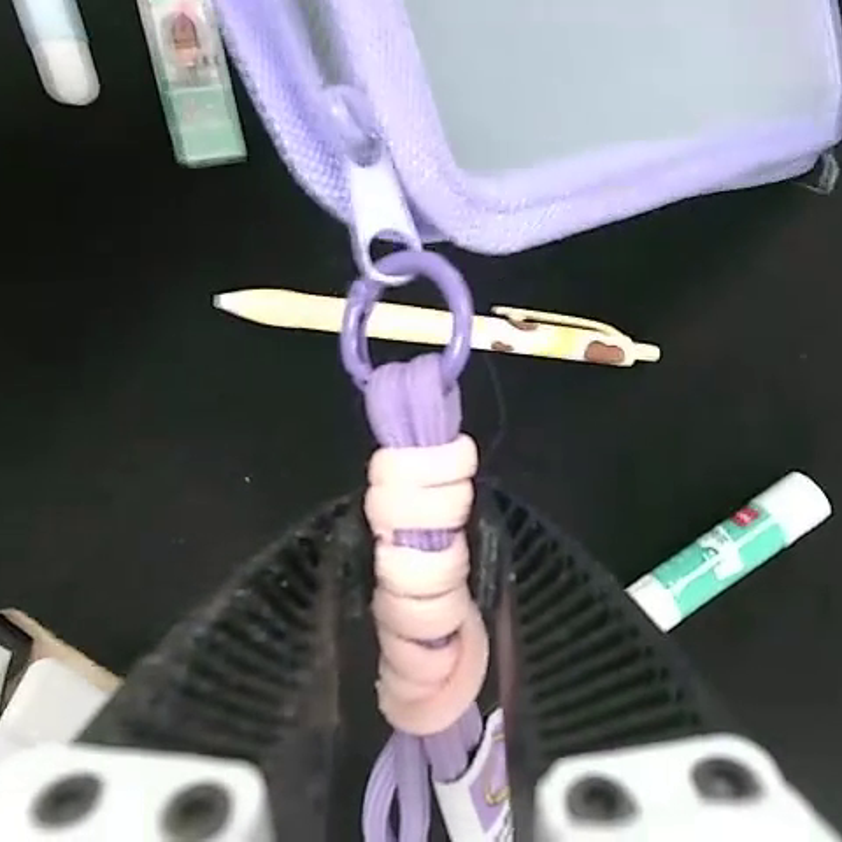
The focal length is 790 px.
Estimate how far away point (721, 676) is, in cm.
31.5
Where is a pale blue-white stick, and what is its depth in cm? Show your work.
Location: (58, 42)
Edge pixels: (33, 58), (88, 40)
Size in the image = √((88 - 33)² + (58 - 40)²) = 58 px
True size ≈ 1.5 cm
Distance from the camera = focal length × true size / size in the image = 790 × 1.5 / 58 = 20.4 cm
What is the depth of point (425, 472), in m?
0.118
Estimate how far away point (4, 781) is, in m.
0.073
